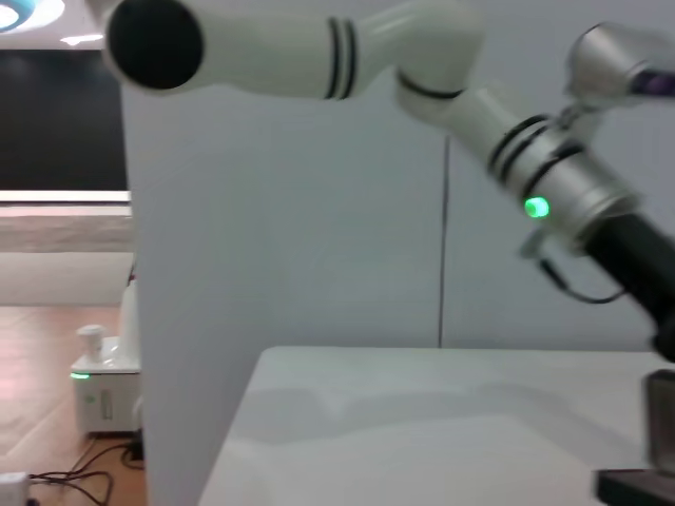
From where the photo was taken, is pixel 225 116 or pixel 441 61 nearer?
pixel 441 61

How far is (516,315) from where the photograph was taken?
826 mm

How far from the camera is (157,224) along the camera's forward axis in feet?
2.56

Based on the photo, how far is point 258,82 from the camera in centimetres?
46.3

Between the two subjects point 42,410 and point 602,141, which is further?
point 42,410

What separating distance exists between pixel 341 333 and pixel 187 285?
8.11 inches

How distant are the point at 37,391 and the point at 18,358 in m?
0.40

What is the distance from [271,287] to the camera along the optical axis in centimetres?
81.3

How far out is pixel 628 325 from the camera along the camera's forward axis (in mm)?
835

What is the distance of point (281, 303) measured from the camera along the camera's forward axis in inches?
32.22

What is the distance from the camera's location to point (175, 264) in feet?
2.62

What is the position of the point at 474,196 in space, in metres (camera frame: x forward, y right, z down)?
(0.780, 0.158, -0.071)

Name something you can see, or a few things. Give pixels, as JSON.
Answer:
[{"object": "case", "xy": [638, 486]}]

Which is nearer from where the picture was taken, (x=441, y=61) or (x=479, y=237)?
(x=441, y=61)

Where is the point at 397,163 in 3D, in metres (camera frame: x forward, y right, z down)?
(0.775, 0.064, -0.110)

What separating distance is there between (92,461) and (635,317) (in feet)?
6.00

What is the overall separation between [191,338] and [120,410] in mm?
1616

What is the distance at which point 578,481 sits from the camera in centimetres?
51.0
